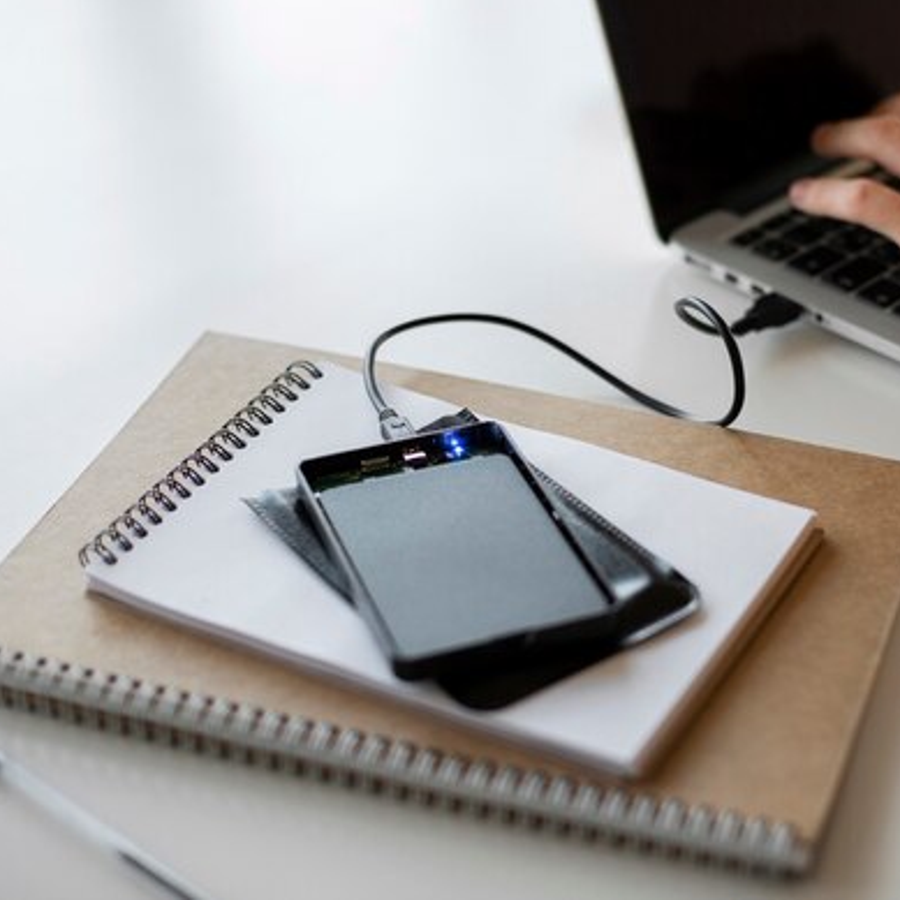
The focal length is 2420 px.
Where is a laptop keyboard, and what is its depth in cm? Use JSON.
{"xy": [887, 257], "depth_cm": 110.6}
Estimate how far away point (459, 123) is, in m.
1.279
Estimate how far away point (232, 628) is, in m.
0.848
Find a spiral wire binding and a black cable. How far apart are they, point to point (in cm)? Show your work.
Spiral wire binding: pixel (364, 762), depth ≈ 81.5 cm
Black cable: pixel (683, 311), depth ≈ 104.5 cm
Offset in the image plane ≈ 19.7 cm
Depth offset = 104.5 - 81.5 = 23.0 cm
Distance = sqrt(offset in the image plane^2 + depth offset^2) = sqrt(19.7^2 + 23.0^2) = 30.3 cm
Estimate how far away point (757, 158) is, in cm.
116.2
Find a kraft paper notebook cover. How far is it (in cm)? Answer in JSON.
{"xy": [364, 739], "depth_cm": 81.9}
